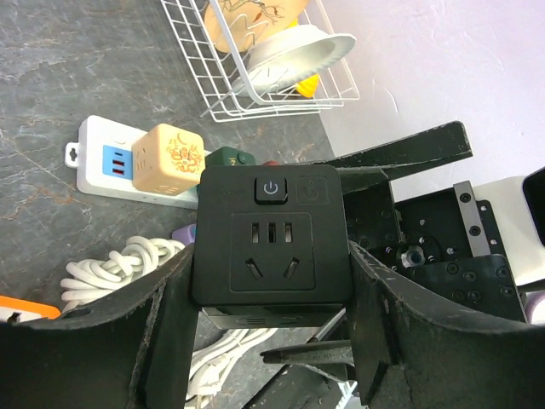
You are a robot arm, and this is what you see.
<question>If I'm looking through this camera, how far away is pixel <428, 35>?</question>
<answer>Roughly 0.715m.</answer>
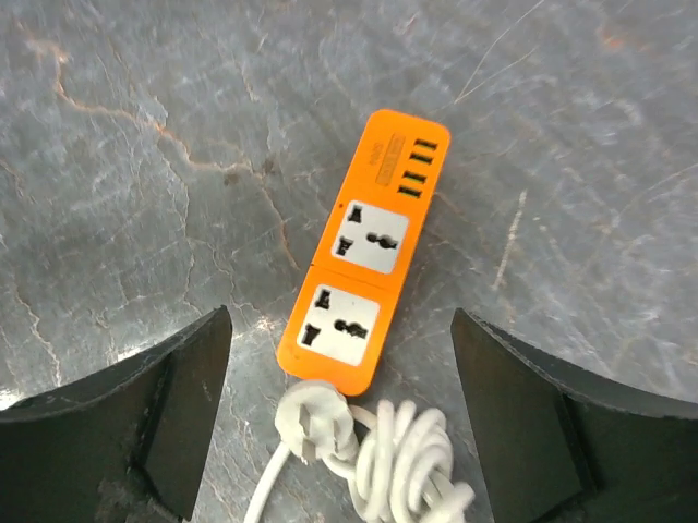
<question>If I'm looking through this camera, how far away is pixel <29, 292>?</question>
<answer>Roughly 0.254m.</answer>
